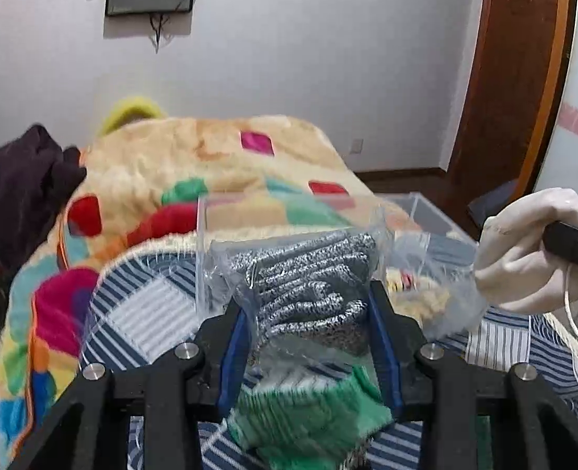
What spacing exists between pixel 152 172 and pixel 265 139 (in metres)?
0.31

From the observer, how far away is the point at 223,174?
615 millimetres

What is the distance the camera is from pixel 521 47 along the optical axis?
136.4 cm

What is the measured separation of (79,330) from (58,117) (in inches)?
50.10

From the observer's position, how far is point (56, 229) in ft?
1.73

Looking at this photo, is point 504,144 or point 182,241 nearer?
point 182,241

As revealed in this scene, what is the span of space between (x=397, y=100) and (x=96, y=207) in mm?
1842

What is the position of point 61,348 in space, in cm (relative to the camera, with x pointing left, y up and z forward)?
(31.8, -16.4, 34.6)

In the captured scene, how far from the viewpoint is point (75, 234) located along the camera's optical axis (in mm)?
524

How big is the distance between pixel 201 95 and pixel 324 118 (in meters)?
0.70

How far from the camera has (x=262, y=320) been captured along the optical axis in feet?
0.34

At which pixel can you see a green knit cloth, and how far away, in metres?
[311,425], 0.175 metres

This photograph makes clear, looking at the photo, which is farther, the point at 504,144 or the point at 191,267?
the point at 504,144

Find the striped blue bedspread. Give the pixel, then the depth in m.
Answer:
(142, 320), 0.253 m

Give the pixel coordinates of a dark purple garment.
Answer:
[23,185]

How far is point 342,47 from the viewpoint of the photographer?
149.6 centimetres

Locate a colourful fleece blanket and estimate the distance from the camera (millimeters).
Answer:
(205, 164), 671 millimeters

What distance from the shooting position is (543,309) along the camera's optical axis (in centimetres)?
13.0

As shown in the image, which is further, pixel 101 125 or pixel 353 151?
pixel 353 151

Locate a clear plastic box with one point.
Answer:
[430,219]

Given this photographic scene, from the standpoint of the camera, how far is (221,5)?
1.17 m

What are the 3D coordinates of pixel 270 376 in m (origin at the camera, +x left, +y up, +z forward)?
(0.015, -0.108, 0.227)
